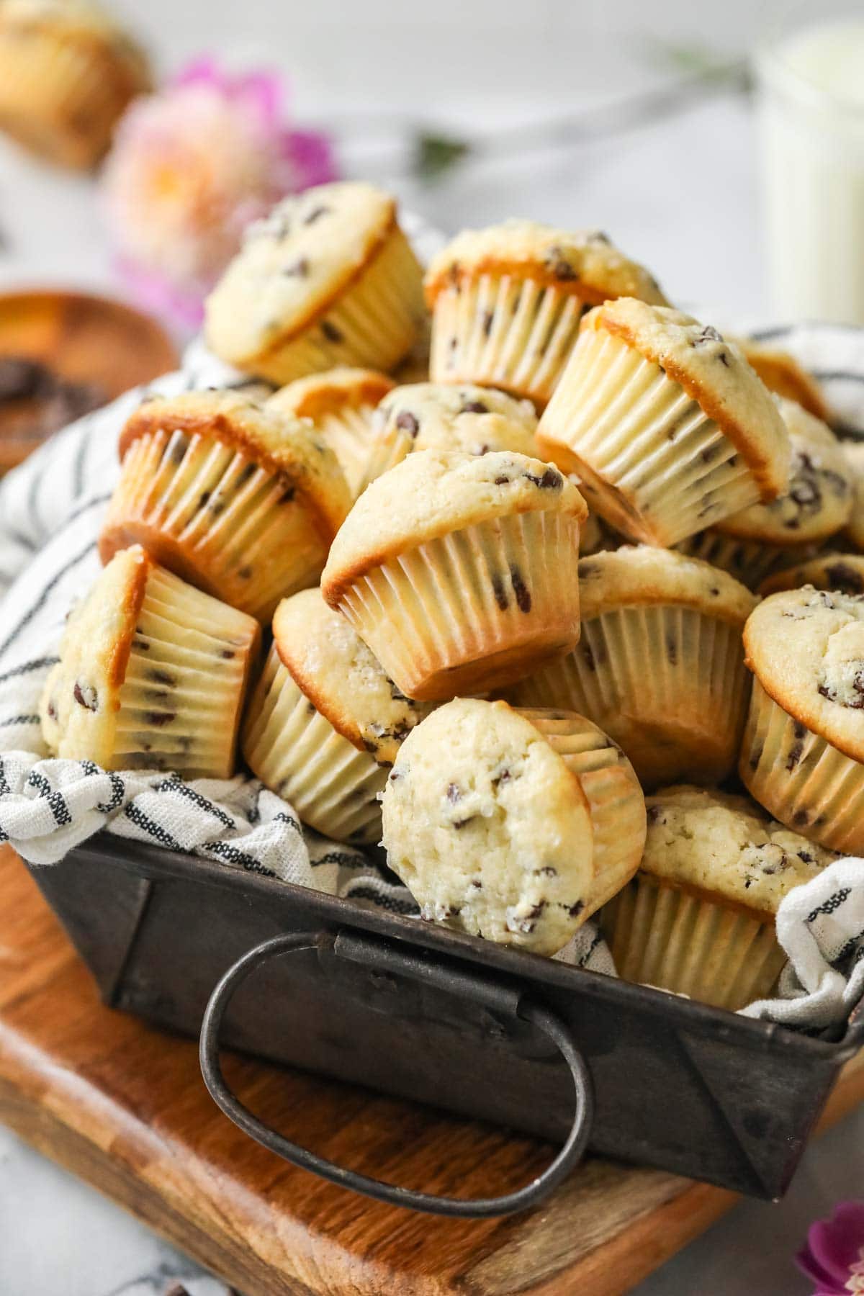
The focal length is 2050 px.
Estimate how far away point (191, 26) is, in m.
0.905
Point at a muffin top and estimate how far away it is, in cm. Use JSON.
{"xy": [489, 826], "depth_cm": 35.1}
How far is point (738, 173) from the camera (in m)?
0.792
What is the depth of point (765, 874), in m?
0.372
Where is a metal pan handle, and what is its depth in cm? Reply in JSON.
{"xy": [363, 1181], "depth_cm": 35.4}
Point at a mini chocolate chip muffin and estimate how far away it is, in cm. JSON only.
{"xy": [461, 569], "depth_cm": 36.9}
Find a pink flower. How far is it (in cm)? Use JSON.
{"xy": [201, 181], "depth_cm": 65.5}
